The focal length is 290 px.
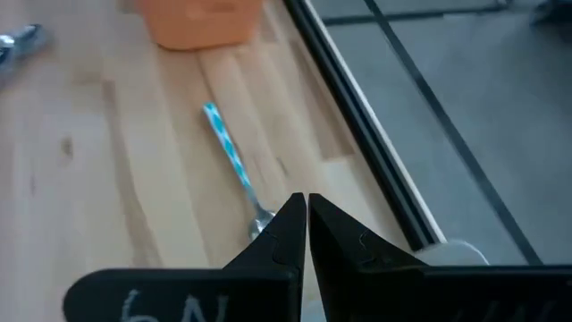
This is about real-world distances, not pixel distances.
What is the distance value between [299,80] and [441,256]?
0.233 metres

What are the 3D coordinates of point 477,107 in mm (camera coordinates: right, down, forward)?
(1088, -283, 1615)

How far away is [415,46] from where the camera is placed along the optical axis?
1.736 meters

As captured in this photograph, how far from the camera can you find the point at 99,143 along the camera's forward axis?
0.882ft

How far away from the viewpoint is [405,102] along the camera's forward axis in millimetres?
1523

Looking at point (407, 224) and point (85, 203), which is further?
point (407, 224)

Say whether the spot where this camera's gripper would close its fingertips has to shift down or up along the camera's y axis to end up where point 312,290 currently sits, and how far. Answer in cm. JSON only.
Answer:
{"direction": "down", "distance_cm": 9.4}

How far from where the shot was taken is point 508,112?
1647 millimetres

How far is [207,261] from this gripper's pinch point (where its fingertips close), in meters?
0.168

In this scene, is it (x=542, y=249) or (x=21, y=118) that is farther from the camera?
(x=542, y=249)

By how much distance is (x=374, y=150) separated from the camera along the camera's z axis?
305 millimetres

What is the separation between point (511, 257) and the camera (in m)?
1.253

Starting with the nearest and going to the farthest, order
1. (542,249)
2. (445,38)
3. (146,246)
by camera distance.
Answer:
(146,246) < (542,249) < (445,38)

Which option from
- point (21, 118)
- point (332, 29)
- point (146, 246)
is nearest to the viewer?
point (146, 246)

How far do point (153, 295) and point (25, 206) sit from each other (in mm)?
281

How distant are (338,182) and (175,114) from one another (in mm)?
180

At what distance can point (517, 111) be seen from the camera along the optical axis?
1.664 meters

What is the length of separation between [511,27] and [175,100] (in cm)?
257.8

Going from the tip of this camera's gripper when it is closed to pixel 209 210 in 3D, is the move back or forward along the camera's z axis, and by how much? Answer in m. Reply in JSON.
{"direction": "forward", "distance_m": 0.153}

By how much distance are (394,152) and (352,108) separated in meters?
0.066

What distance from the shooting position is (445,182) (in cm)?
135.6

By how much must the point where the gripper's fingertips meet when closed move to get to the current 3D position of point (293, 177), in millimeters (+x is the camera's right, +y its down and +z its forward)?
(-1, 1, 182)

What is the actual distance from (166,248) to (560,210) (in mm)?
1880

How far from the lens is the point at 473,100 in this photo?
1633 millimetres

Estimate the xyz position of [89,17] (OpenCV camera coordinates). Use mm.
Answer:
(-222, -161, 329)

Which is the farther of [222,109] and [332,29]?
[332,29]

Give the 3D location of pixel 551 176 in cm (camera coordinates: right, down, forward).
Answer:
(139.8, 9.6, 149.8)
